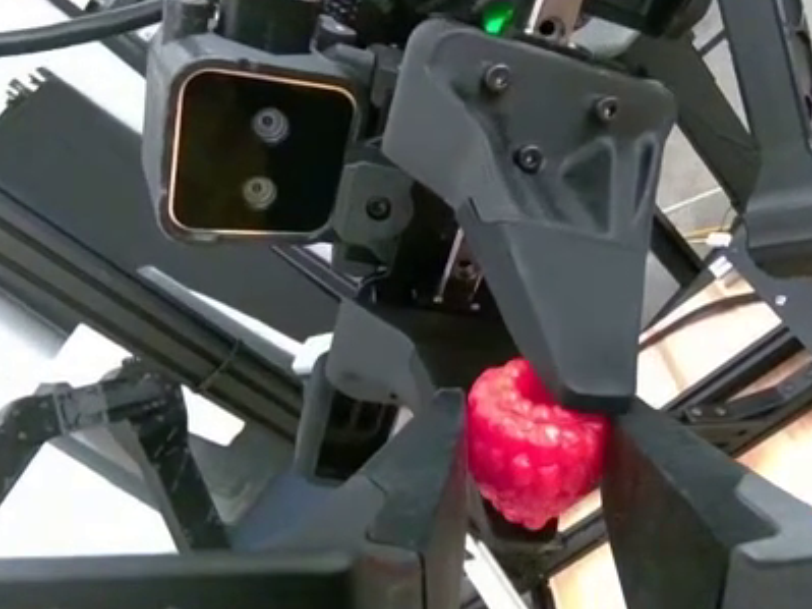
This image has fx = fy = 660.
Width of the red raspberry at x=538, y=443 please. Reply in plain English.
The physical width of the red raspberry at x=538, y=443 comes out to 0.9 in.
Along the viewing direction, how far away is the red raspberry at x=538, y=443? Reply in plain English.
The z-distance from the camera to the red raspberry at x=538, y=443 is 3.8 in.
